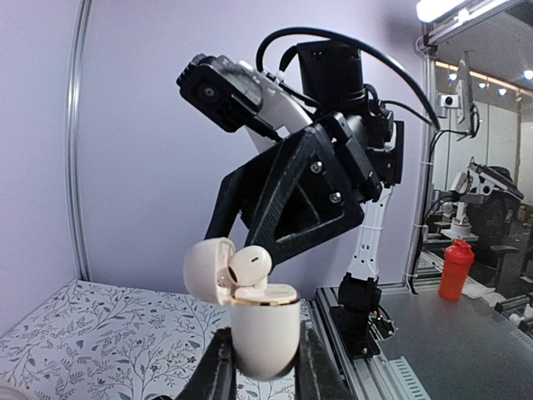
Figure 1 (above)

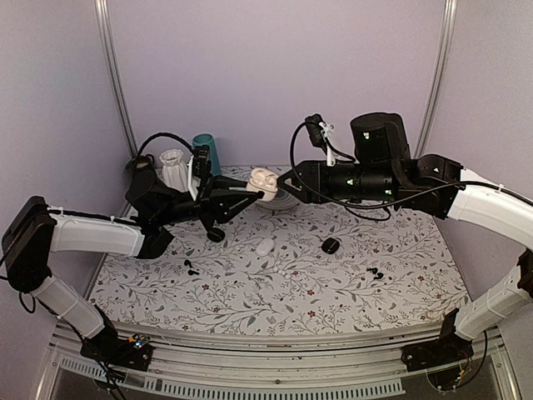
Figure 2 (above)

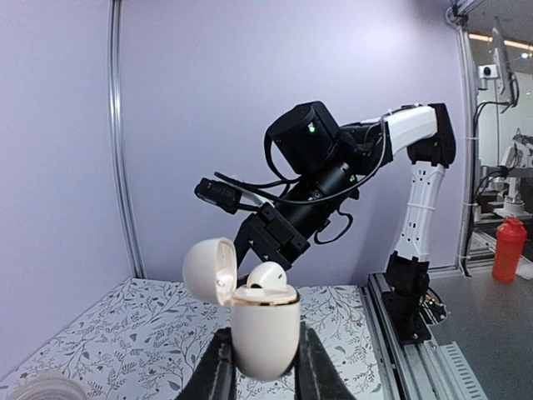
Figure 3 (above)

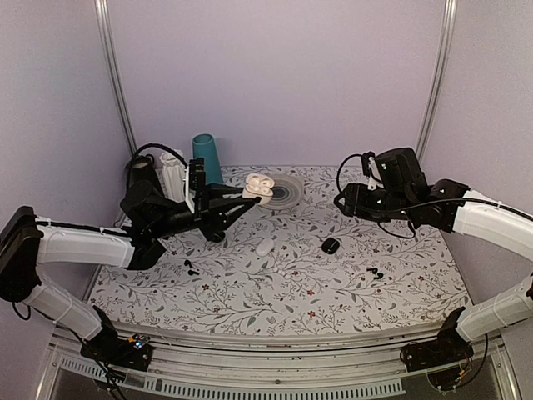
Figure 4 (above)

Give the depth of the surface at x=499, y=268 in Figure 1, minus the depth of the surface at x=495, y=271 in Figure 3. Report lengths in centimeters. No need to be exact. 77 centimeters
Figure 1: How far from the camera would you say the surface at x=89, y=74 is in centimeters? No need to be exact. approx. 67 centimeters
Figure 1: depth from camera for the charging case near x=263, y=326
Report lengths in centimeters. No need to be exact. approx. 7 centimeters
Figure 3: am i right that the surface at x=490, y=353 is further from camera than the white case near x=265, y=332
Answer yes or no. yes
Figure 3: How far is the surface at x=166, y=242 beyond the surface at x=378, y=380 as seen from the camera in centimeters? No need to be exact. approx. 78 centimeters
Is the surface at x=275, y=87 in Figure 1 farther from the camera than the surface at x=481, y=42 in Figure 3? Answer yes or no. no
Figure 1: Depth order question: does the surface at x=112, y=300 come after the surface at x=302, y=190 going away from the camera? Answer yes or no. yes
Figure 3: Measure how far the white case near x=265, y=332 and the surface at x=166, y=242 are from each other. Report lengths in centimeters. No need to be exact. approx. 83 centimeters
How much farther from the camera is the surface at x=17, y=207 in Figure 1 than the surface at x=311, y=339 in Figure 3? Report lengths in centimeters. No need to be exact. 41 centimeters
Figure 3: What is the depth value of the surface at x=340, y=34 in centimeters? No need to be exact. approx. 64 centimeters
